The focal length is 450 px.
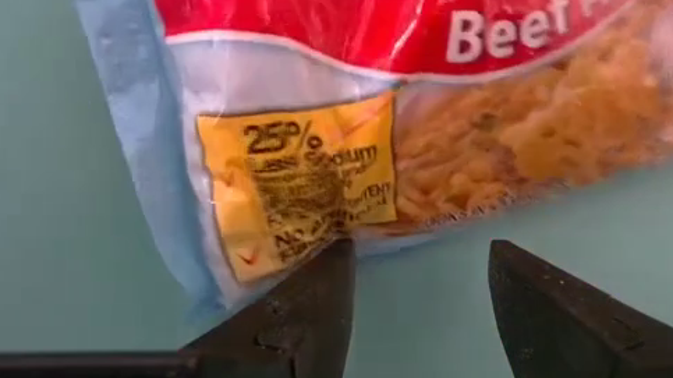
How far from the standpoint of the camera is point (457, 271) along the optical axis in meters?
0.124

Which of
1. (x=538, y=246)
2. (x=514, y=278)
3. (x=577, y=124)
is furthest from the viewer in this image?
(x=538, y=246)

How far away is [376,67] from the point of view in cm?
9.1

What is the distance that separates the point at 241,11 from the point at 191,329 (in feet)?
0.246

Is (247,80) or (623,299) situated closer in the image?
(247,80)

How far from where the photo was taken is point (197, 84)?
0.087m

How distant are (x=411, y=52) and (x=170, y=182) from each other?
57 mm

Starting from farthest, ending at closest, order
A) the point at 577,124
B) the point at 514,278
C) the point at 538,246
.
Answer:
the point at 538,246, the point at 577,124, the point at 514,278

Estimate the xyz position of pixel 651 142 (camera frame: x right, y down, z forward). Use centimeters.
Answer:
(8.8, -1.3, 11.7)

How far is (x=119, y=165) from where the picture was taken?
0.109 meters

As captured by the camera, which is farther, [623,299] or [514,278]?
[623,299]

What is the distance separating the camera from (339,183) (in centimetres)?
9.8

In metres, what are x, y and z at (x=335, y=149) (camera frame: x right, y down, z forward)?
(0.000, -0.008, 0.095)

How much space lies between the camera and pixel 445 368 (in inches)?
4.94

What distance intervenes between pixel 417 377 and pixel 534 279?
0.059 metres

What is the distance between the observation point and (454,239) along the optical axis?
0.406 feet

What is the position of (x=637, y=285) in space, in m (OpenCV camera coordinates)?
(0.097, 0.031, 0.136)

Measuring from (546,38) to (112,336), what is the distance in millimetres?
121

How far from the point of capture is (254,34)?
0.280 ft

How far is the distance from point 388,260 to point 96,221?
71mm

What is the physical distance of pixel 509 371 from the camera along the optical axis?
0.423 ft

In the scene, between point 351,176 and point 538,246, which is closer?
point 351,176
